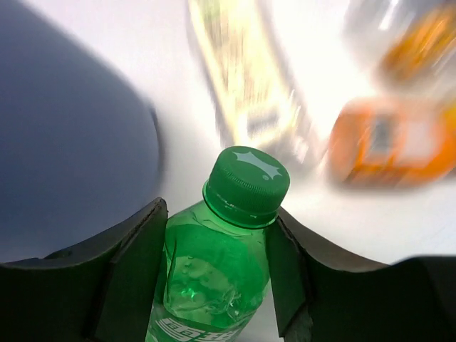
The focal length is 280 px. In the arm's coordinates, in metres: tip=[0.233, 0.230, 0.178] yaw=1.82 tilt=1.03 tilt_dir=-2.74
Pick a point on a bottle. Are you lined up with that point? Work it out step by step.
Bottle: pixel (214, 276)
Where the gripper would land if lowered straight down: (216, 206)
Offset right in the picture ≈ 0.012 m
Offset up in the picture ≈ -0.028 m
Picture right, in the arm's axes = (cos(yaw), sin(yaw)) = (cos(1.82), sin(1.82)) = (-0.247, 0.969)
Picture up, in the arm's axes = (-sin(yaw), cos(yaw)) = (-0.969, -0.247)
Move = offset right × picture right + offset up × picture up = 0.012 × (-0.247, 0.969) + (-0.028) × (-0.969, -0.247) = (0.024, 0.019) m
New position = tip + move = (0.233, 0.230) + (0.024, 0.019) = (0.257, 0.249) m
Length of the move = √(0.024² + 0.019²) = 0.031 m
Lined up (within 0.02 m)? 0.031 ≥ 0.02, so no
